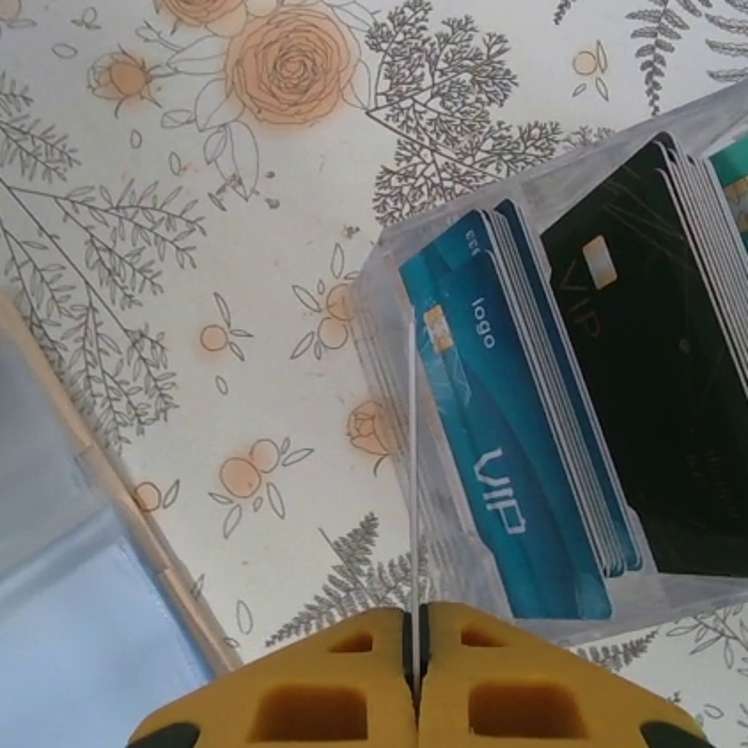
the small folding wallet sideways correction (centimeters): 12 to the left
the small folding wallet ahead of fingertips along the approach axis (centimeters): 9
